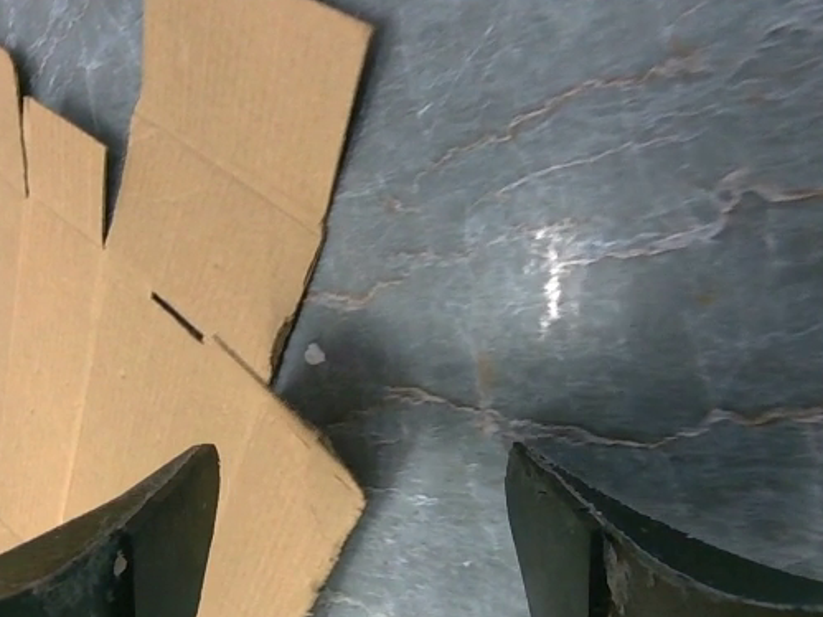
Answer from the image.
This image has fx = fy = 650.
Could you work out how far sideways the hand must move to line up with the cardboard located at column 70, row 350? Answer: Left 11.9 cm
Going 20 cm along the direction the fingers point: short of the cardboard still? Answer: No
